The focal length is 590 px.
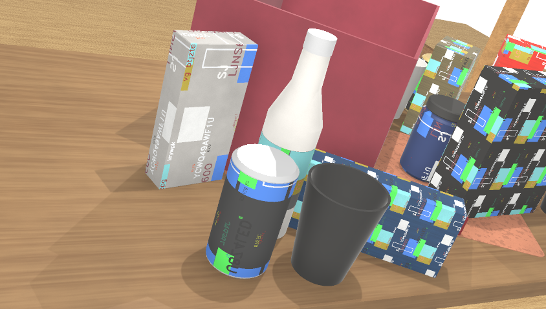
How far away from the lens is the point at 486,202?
2.713 ft

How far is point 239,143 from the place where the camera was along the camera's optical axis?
742 millimetres

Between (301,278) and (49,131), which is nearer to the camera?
(301,278)

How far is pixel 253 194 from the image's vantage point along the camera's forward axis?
0.538 meters

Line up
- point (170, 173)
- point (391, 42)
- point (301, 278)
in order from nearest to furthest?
1. point (301, 278)
2. point (170, 173)
3. point (391, 42)

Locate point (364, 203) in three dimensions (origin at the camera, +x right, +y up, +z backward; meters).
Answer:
(0.097, -0.052, -0.628)

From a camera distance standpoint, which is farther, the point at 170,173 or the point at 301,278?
the point at 170,173

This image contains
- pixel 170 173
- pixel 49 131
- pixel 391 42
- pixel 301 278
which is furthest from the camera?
pixel 391 42

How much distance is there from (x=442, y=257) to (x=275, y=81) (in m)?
0.278

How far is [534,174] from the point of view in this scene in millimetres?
843

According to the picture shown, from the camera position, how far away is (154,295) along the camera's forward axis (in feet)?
1.761

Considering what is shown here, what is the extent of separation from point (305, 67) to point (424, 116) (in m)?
0.343

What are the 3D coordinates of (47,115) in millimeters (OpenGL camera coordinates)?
(-290, 50, -762)

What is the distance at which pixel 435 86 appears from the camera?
994 mm

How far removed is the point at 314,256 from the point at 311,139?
0.388 feet

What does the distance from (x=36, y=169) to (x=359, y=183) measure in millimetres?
354

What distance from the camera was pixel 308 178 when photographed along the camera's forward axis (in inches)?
22.97

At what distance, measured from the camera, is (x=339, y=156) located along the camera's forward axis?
681 millimetres

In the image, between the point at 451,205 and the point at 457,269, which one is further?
the point at 457,269

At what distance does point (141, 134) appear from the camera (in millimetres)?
787

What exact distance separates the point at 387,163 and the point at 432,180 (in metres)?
0.088

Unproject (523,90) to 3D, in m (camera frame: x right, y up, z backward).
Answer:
(0.308, 0.079, -0.727)

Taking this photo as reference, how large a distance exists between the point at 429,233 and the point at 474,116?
0.206m
